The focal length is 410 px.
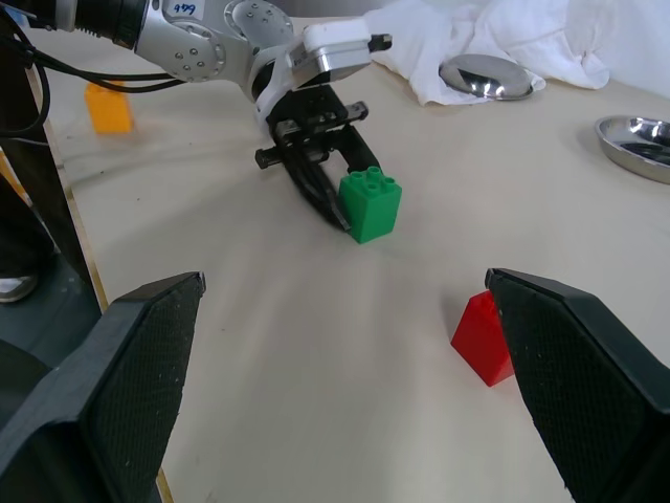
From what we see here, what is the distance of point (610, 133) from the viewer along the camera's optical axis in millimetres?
463

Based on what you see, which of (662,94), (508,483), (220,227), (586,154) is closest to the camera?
(508,483)

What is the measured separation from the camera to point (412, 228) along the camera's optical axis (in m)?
0.306

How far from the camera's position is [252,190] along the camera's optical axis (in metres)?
0.331

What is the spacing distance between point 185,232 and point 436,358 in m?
0.185

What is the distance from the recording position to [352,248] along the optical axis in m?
0.284

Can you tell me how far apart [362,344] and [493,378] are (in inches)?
2.69

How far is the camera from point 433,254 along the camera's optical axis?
28.5 cm

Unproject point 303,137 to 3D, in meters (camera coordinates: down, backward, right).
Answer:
(-0.082, -0.308, -0.018)

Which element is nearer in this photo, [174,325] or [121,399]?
[121,399]

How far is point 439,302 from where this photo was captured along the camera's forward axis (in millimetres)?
250

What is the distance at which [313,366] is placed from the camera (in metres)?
0.210

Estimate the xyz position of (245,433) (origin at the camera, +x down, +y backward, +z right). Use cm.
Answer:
(8.2, -18.1, -3.6)

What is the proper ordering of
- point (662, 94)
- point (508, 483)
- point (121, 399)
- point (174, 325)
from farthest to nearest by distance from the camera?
point (662, 94) > point (508, 483) > point (174, 325) > point (121, 399)

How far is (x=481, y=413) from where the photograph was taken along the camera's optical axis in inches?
7.71

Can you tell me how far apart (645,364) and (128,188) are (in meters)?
0.340

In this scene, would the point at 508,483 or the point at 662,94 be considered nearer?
the point at 508,483

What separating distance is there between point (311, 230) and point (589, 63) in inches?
23.77

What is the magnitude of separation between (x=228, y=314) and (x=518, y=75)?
56.3 centimetres

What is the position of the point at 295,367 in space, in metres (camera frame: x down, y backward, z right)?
(0.061, -0.209, -0.016)

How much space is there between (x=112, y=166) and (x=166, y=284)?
1.016ft

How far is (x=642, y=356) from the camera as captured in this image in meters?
0.062

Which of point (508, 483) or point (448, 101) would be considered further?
point (448, 101)
